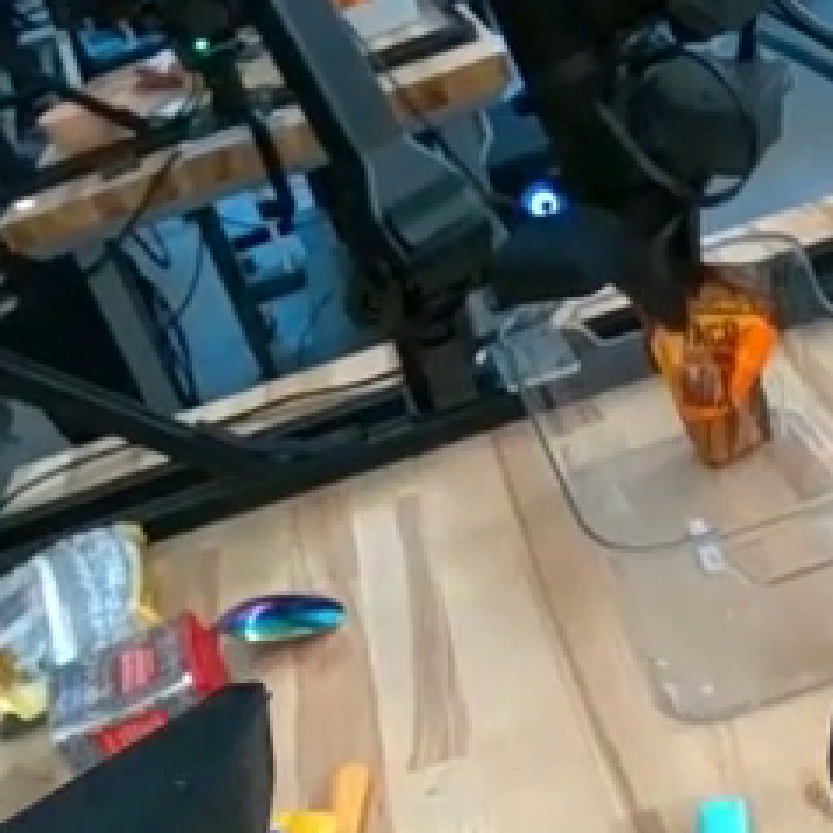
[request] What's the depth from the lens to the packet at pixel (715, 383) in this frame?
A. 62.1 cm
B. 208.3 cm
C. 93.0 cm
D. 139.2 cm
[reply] A
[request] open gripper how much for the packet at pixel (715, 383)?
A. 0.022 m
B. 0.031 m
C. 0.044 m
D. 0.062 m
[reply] D
